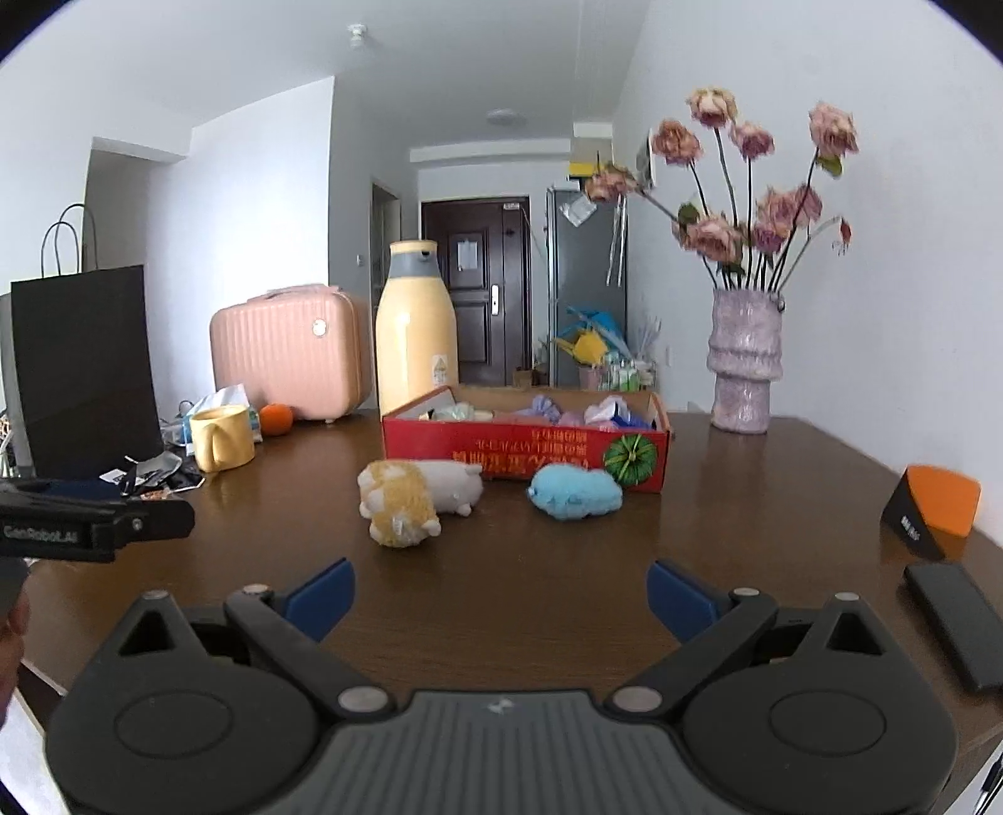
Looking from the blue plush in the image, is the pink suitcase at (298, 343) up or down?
up

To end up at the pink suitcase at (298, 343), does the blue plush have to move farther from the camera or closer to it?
farther

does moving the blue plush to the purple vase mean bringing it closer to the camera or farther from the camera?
farther

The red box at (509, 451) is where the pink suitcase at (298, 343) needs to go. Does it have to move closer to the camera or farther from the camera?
closer

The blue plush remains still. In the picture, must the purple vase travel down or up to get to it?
down

